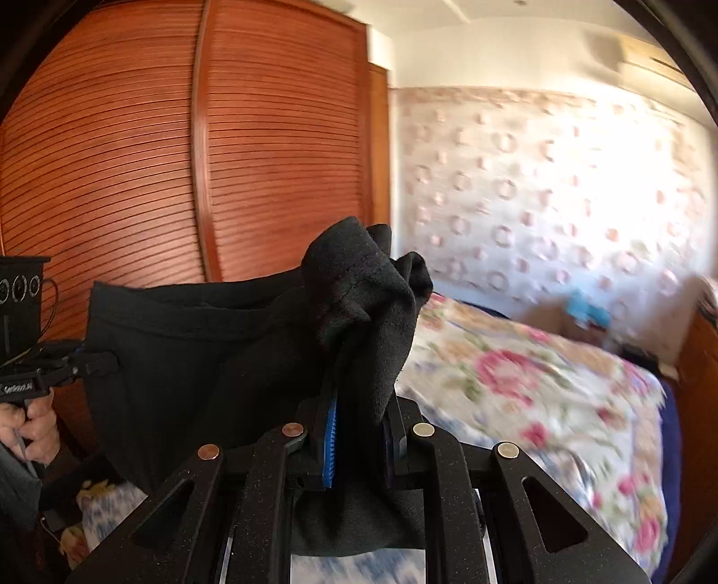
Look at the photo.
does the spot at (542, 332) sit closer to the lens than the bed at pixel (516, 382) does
Nope.
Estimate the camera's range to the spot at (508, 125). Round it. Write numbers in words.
One hundred twenty-two centimetres.
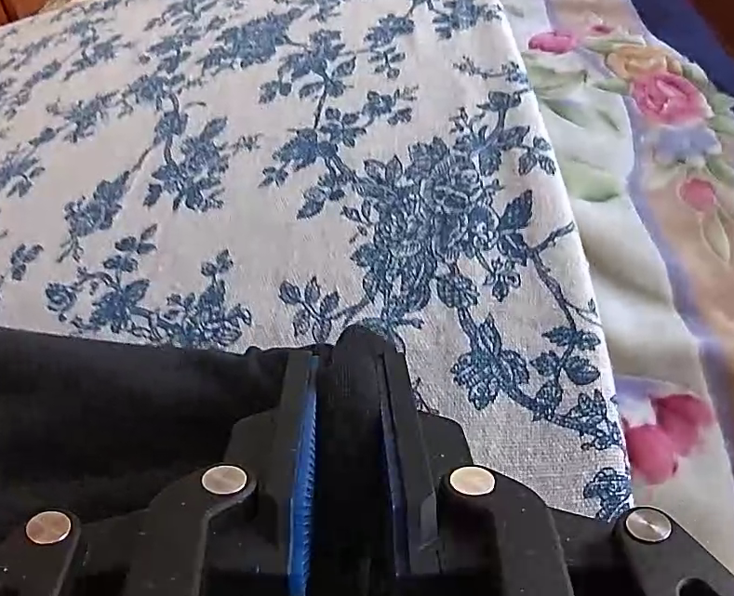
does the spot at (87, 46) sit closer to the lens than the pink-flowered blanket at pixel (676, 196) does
Yep.
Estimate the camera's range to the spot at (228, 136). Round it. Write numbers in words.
Twenty centimetres.
